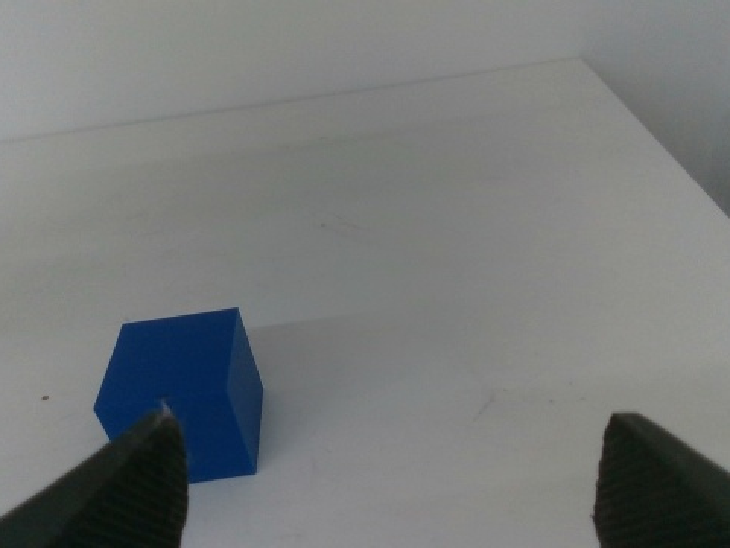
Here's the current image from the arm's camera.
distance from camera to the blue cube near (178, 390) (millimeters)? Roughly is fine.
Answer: 250
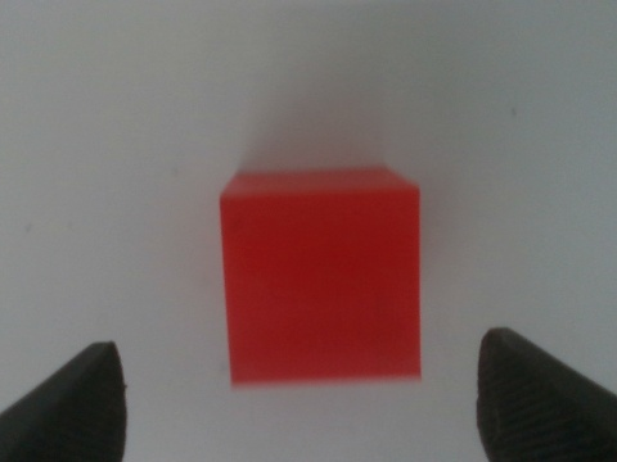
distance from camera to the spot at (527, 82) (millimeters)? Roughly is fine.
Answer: 184
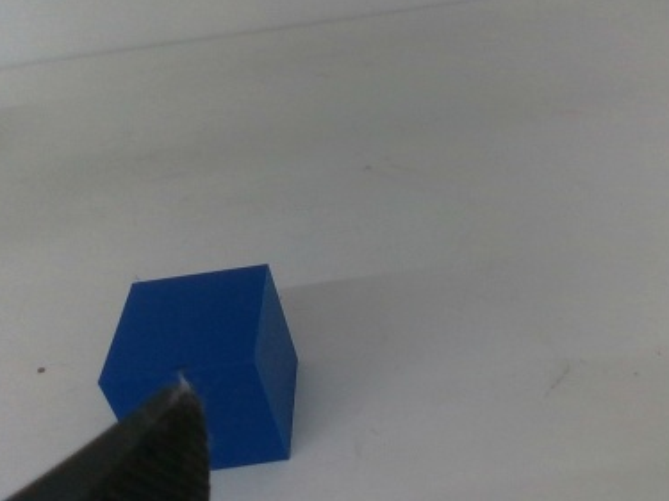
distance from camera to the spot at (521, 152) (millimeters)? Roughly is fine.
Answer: 416
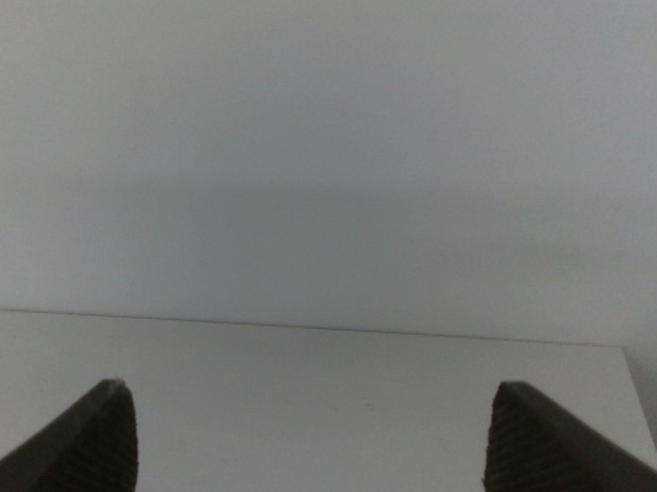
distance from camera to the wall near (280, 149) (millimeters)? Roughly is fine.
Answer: 555
